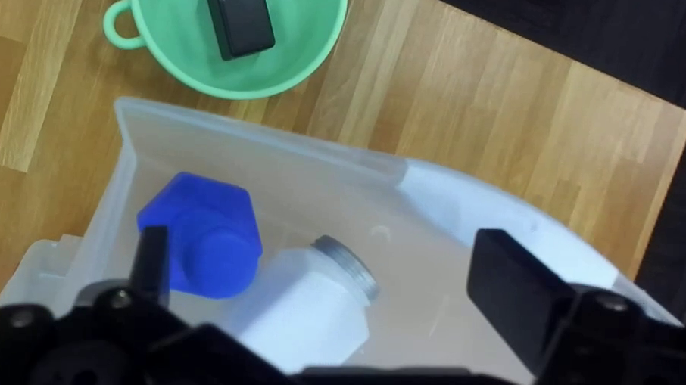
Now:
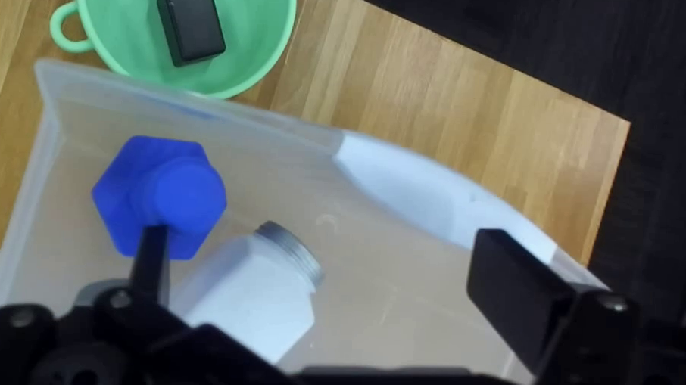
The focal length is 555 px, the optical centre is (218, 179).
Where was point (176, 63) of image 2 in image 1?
[225, 57]
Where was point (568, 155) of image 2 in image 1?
[625, 149]
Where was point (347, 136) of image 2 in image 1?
[410, 166]
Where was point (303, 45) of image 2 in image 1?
[352, 37]
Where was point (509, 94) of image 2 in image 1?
[566, 86]
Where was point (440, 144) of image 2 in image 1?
[490, 137]
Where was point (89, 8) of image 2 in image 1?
[142, 5]
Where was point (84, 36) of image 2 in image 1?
[136, 33]
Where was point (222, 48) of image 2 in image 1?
[271, 43]
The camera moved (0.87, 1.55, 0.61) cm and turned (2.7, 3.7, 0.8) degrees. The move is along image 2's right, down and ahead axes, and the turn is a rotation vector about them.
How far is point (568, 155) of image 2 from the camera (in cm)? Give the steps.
Match in image 1: (625, 149)
Lens distortion: small
Corrected for the turn = (625, 149) rotated by (-2.7, -3.7, -0.8) degrees = (571, 171)
Shift in y = 171 − 155 = 16 px
Pixels from centre = 171 − 179 = -8 px
Depth = (focal length × move down − pixels from centre × move ahead) / shift = (555 × 1.55 − (-8) × 0.61) / 16 = (860.25 − (-4.88)) / 16 = 865.13 / 16 = 54.1 cm
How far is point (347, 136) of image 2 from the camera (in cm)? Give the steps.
Match in image 1: (410, 166)
Lens distortion: small
Corrected for the turn = (410, 166) rotated by (-2.7, -3.7, -0.8) degrees = (371, 190)
Shift in y = 190 − 136 = 54 px
Pixels from centre = 190 − 179 = 11 px
Depth = (focal length × move down − pixels from centre × move ahead) / shift = (555 × 1.55 − 11 × 0.61) / 54 = (860.25 − 6.71) / 54 = 853.54 / 54 = 15.8 cm
